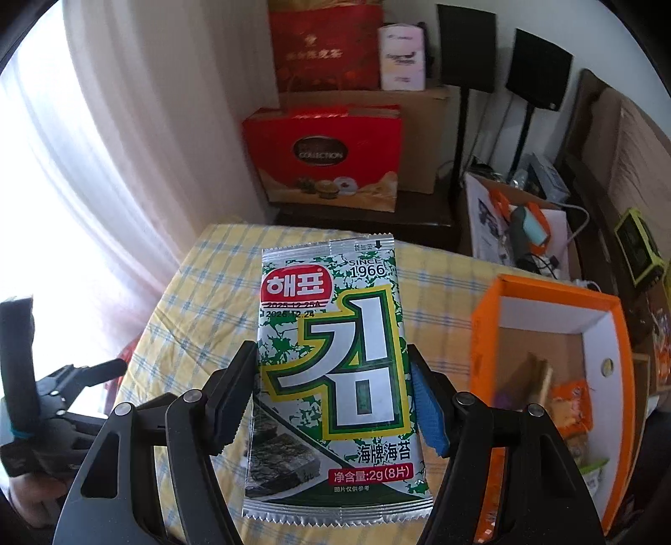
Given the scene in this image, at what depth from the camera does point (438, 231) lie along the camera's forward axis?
55.8cm

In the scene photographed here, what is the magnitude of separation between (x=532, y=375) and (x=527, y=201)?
21.83 inches

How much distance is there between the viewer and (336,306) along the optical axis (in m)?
0.122

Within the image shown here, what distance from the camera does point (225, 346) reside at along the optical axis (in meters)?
0.245

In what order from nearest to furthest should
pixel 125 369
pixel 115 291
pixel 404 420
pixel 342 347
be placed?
pixel 404 420, pixel 342 347, pixel 125 369, pixel 115 291

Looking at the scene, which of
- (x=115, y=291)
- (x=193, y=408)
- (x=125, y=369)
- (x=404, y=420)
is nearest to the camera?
(x=193, y=408)

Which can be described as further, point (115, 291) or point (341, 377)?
point (115, 291)

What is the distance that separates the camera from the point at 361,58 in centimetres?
38.2

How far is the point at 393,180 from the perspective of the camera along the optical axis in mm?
506

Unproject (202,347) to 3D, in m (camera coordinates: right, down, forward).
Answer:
(-0.136, 0.073, 0.246)

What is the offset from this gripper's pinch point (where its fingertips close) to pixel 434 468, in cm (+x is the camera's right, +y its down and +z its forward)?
(8.6, 12.2, 3.0)

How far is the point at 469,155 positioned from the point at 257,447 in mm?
1002

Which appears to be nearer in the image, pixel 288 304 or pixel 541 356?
pixel 288 304

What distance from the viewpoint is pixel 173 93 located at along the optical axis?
241mm

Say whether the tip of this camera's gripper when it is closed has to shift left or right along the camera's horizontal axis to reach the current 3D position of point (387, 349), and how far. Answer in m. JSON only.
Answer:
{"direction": "right", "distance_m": 0.024}

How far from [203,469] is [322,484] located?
5.2 centimetres

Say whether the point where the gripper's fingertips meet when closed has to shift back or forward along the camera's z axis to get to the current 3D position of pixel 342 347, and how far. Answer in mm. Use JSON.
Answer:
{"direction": "back", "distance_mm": 18}

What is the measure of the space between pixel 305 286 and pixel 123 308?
45.5 cm

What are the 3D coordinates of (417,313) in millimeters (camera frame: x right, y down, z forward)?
(88, 34, 245)

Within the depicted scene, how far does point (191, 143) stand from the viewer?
1.015 ft

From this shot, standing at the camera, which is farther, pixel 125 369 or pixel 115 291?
pixel 115 291

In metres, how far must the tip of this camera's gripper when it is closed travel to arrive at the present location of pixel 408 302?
0.146

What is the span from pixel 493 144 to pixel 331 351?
0.984 m

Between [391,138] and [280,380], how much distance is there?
1.518 feet

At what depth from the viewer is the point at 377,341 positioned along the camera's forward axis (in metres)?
0.109

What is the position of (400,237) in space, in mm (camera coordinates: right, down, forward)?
(169, -98, 593)

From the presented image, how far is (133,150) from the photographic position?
21.2cm
